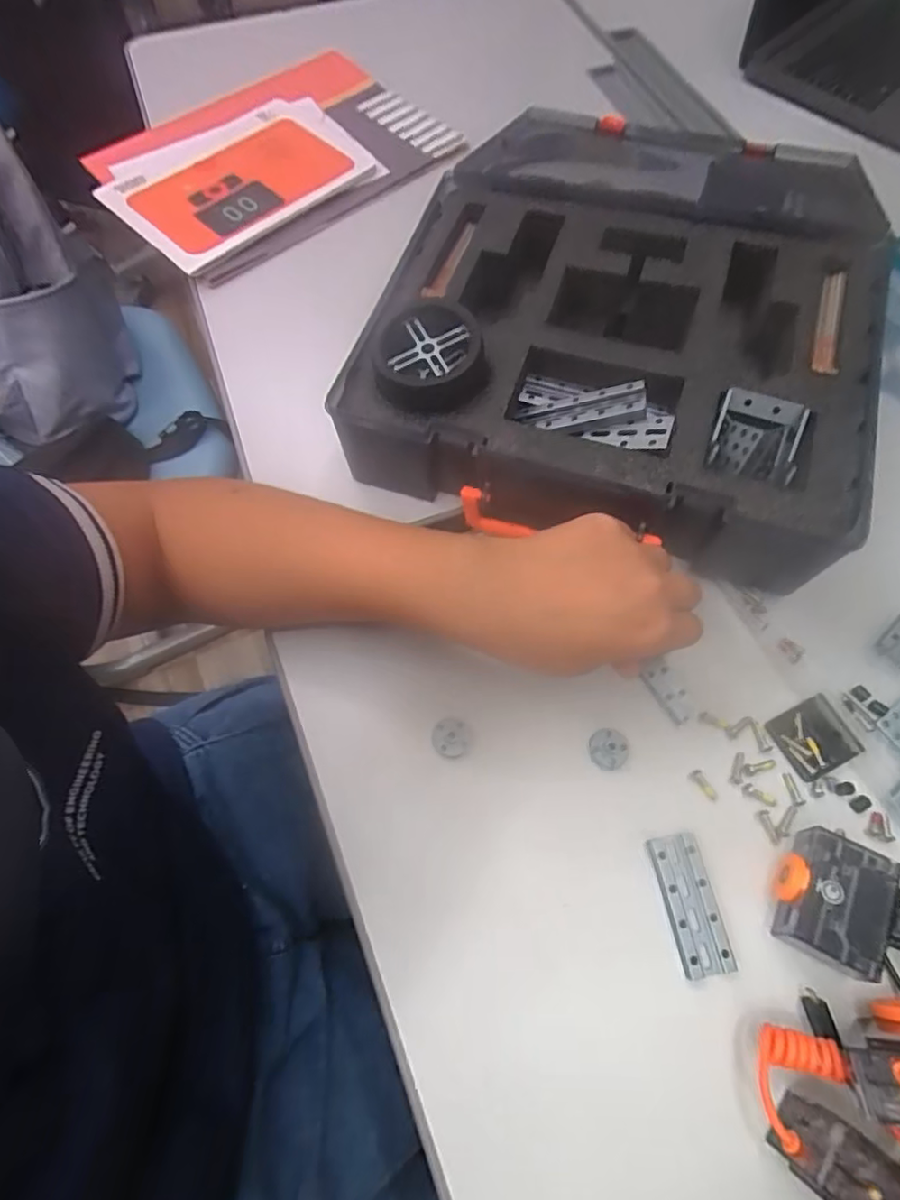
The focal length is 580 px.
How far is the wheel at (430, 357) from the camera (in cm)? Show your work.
Edge pixels: (372, 362), (488, 362)
True size ≈ 6.8 cm
Size in pixels = 488 - 372 = 116 px
Distance = focal length · true size / size in pixels = 580 · 6.8 / 116 = 34.0 cm
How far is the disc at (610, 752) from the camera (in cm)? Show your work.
Edge pixels: (608, 727), (608, 772)
True size ≈ 2.5 cm
Size in pixels = 772 - 727 = 45 px
Distance = focal length · true size / size in pixels = 580 · 2.5 / 45 = 32.2 cm
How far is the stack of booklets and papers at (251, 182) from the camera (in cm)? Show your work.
Edge pixels: (129, 229), (415, 104)
True size ≈ 28.8 cm
Size in pixels = √((415 - 129)² + (229 - 104)²) = 312 px
Distance = focal length · true size / size in pixels = 580 · 28.8 / 312 = 53.5 cm
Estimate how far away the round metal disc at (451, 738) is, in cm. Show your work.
Edge pixels: (451, 717), (451, 760)
True size ≈ 2.5 cm
Size in pixels = 760 - 717 = 43 px
Distance = focal length · true size / size in pixels = 580 · 2.5 / 43 = 33.7 cm
